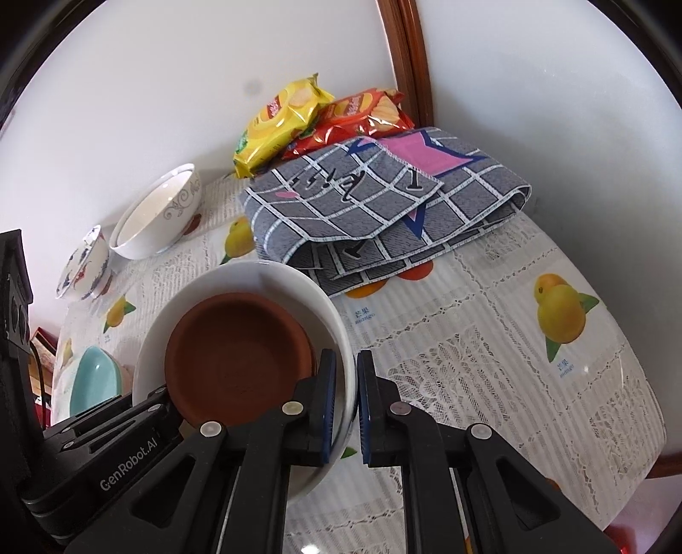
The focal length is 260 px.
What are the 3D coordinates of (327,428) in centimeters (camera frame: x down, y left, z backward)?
(4.2, 0.6, -7.2)

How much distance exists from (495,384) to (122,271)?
22.52 inches

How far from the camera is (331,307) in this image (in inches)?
4.05

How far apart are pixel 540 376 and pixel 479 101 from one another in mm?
419

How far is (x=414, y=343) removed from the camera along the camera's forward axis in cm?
18.7

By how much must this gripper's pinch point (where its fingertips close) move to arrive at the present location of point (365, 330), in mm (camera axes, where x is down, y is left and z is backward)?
(-6, -14, -73)

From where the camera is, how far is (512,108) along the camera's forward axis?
0.848 feet

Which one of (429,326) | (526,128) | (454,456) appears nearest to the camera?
(454,456)

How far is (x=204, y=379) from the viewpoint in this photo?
0.111m

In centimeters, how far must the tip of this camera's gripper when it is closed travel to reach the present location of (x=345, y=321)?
8.2

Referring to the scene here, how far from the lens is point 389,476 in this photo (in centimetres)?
14.0

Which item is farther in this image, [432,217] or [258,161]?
[258,161]

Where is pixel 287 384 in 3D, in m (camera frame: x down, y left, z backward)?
(0.043, 0.027, -0.114)

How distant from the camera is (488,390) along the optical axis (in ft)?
0.510

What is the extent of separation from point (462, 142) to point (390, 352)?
250mm

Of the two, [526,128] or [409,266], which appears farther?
[526,128]

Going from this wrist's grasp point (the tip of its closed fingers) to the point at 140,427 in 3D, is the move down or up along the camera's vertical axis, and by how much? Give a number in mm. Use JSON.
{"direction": "down", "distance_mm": 17}

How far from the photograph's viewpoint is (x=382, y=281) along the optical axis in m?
0.221

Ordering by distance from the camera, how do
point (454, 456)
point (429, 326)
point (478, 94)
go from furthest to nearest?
1. point (478, 94)
2. point (429, 326)
3. point (454, 456)

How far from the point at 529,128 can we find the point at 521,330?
1.002 feet

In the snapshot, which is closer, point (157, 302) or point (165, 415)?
point (165, 415)

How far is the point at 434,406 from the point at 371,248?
0.135 m

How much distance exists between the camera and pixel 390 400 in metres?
0.084

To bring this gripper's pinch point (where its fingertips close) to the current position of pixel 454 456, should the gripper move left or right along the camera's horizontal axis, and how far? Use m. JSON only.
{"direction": "right", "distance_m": 0.031}

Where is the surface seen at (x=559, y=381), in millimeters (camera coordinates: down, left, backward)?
(67, -159, -139)

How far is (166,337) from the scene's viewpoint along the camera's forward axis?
0.123m

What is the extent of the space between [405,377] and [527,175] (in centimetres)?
36.8
